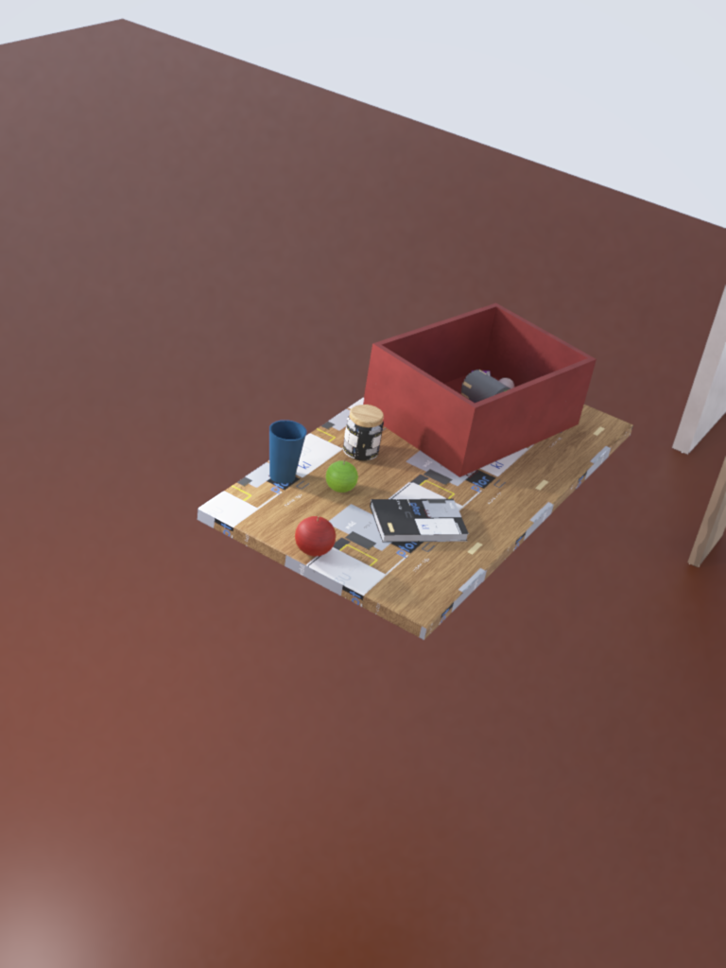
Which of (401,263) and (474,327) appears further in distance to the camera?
(401,263)

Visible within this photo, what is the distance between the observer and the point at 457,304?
5310mm

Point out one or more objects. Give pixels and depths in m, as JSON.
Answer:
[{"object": "book", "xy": [418, 520], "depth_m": 2.471}, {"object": "cup", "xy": [285, 450], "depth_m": 2.485}]

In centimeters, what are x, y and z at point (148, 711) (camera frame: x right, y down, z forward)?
(-53.2, 56.5, 317.0)

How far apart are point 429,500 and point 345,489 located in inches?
6.65

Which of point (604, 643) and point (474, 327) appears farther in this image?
point (604, 643)

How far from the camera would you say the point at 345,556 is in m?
2.374

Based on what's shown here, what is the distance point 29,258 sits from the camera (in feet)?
16.780

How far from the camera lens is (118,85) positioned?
697.4 centimetres

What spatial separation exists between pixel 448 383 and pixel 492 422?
0.360m

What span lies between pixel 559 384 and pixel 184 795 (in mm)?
1277

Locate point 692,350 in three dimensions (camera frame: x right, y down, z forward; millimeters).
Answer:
(1361, -552, 5267)

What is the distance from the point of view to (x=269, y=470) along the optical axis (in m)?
2.541

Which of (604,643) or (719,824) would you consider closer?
(719,824)

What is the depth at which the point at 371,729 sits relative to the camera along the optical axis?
3225mm

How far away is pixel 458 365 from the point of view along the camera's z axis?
2.965 meters

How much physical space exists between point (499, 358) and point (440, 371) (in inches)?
6.35

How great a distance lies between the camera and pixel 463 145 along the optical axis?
273.96 inches
